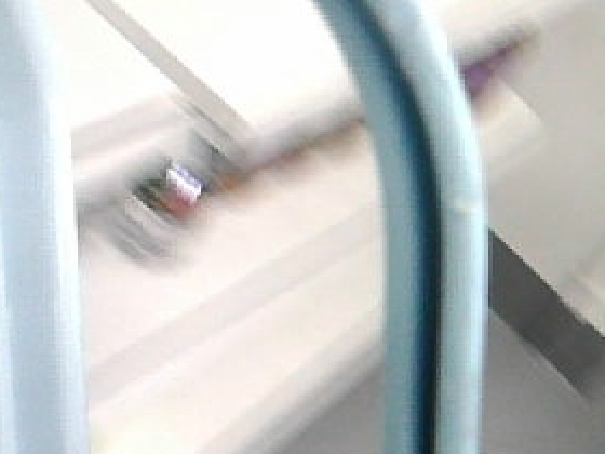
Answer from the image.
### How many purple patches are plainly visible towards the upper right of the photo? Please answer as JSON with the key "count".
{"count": 1}

### what is distance of the spot at 428,303 to the camera
Give it in cm. Roughly is fine.
Its depth is about 9 cm.

### Can you tell how far the spot at 422,225 is from the camera? Give it in cm. Roughly is fine.
9 cm.

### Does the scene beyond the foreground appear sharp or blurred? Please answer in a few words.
It appears blurred.

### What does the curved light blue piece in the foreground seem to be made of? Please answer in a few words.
It seems to be plastic.

